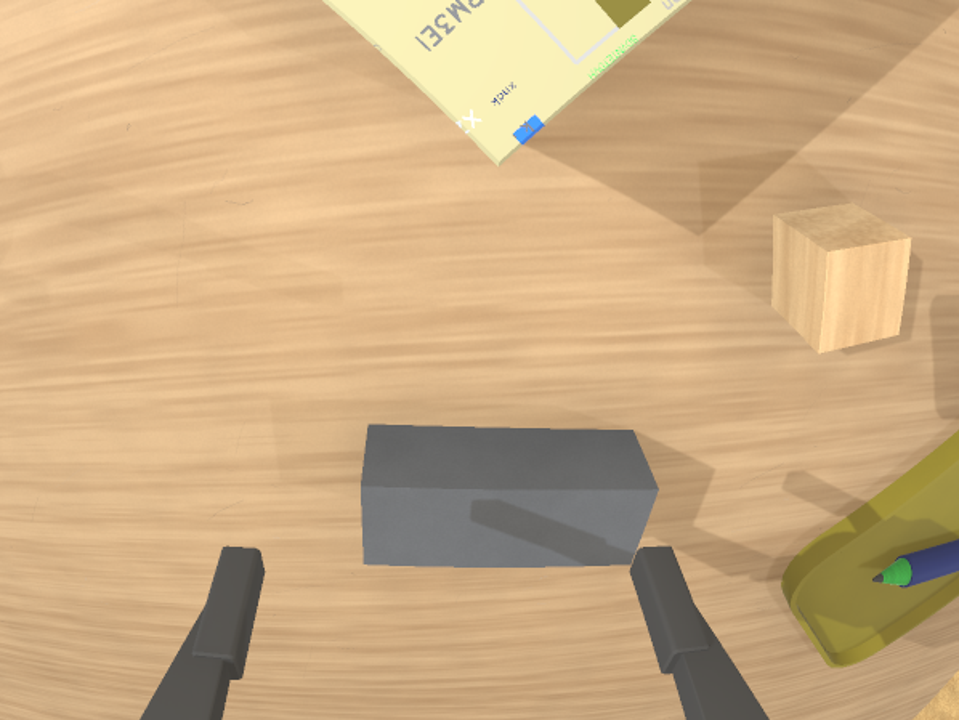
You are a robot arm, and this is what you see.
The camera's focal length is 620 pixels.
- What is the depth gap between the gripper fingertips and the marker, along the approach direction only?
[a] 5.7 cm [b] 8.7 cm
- [a] 5.7 cm
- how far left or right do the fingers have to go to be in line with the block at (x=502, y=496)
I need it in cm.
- Right by 1.8 cm
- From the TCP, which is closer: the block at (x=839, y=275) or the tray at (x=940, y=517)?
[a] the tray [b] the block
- [b] the block
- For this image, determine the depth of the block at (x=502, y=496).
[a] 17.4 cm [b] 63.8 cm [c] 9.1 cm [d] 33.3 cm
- [a] 17.4 cm
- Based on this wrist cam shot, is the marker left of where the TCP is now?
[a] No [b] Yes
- [a] No
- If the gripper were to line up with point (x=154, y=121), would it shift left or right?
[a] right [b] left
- [b] left
